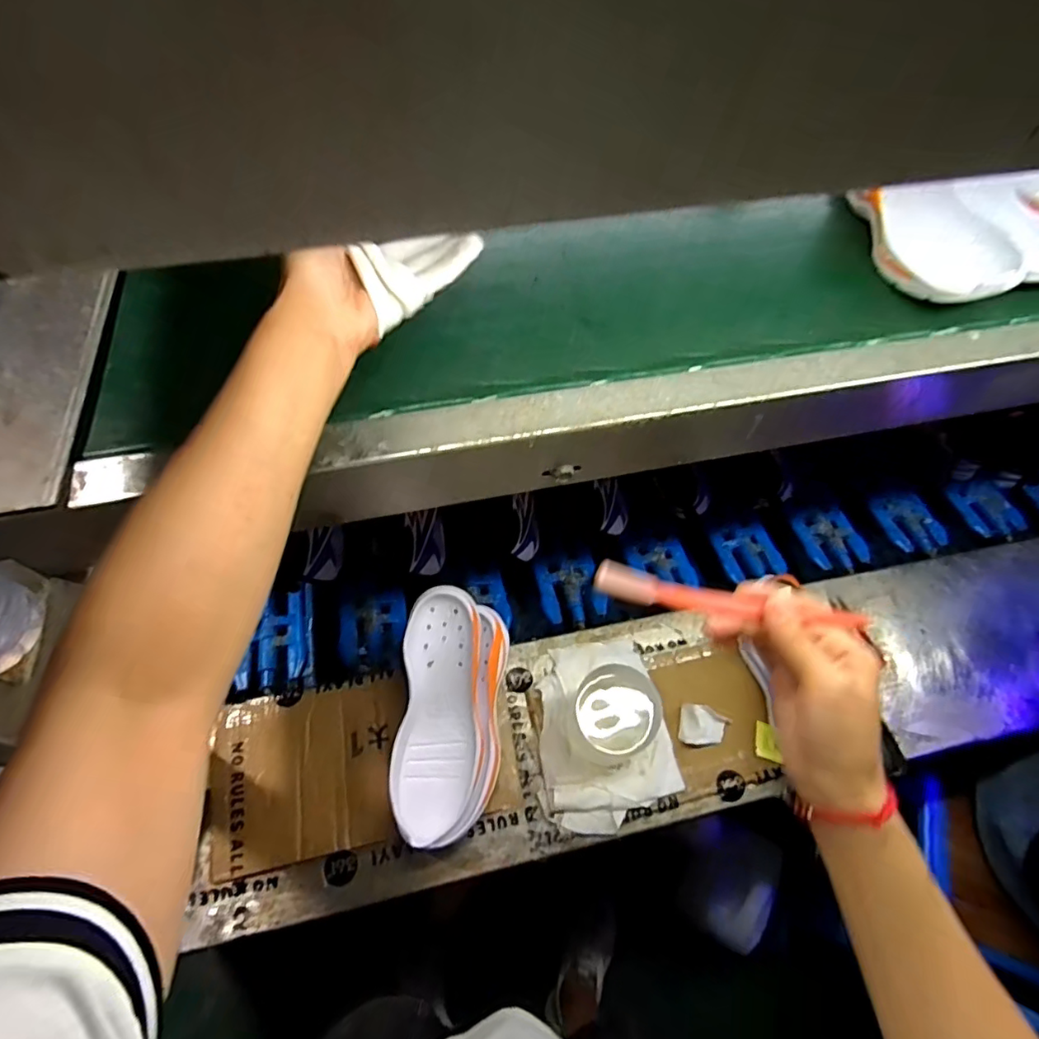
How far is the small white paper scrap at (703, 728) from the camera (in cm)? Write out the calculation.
Opposite edges: (679, 720), (729, 720)
Real size ≈ 5.9 cm
Apparent size = 729 − 679 = 50 px
Focal length ≈ 550 px
Depth = focal length × real size ÷ apparent size = 550 × 5.9 ÷ 50 = 64.9 cm
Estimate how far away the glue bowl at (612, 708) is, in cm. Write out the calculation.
Opposite edges: (614, 663), (614, 765)
Real size ≈ 11.4 cm
Apparent size = 765 − 663 = 102 px
Depth = focal length × real size ÷ apparent size = 550 × 11.4 ÷ 102 = 61.5 cm
